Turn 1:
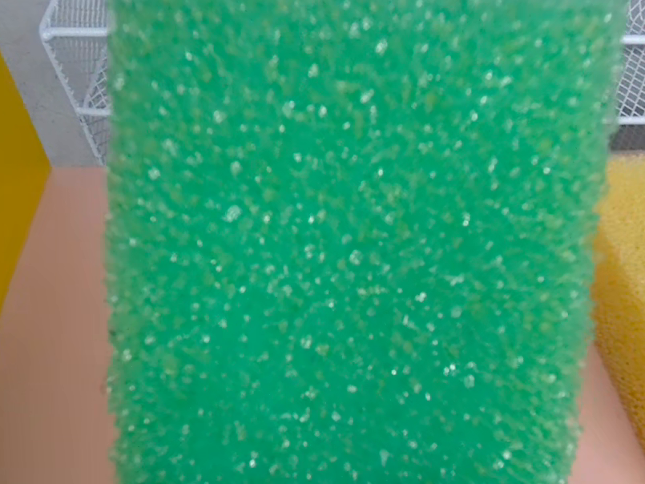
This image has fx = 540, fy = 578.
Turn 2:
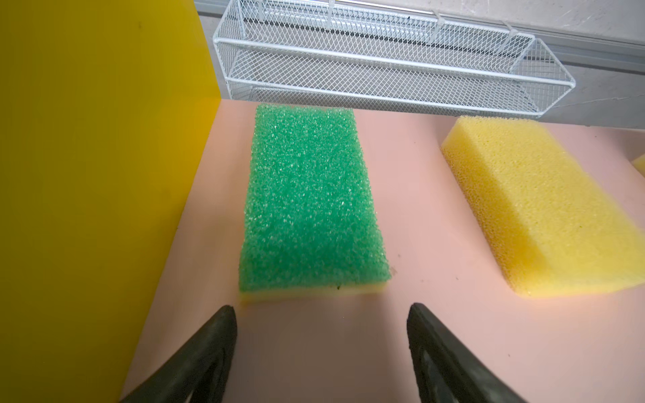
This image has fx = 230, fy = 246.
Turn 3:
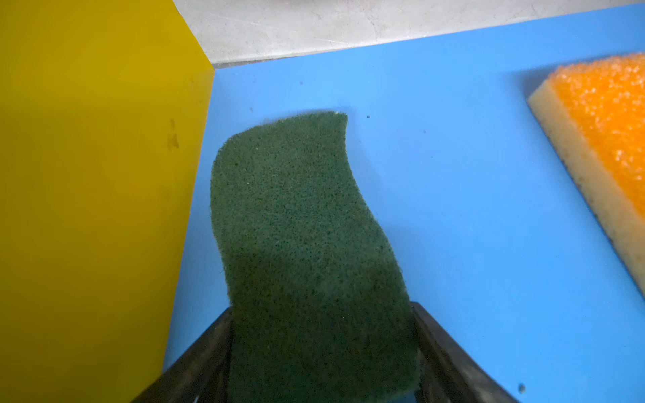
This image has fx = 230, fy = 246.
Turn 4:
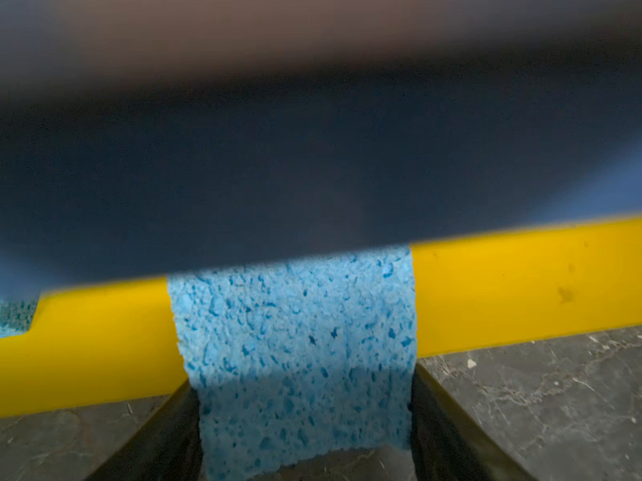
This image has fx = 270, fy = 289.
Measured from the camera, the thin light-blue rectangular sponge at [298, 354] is 3 inches away.
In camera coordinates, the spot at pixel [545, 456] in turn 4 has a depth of 5 inches.
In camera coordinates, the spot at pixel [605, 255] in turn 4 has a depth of 6 inches.
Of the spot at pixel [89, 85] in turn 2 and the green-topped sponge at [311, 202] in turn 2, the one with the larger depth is the green-topped sponge at [311, 202] in turn 2.
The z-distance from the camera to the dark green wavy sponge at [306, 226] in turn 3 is 4 inches.
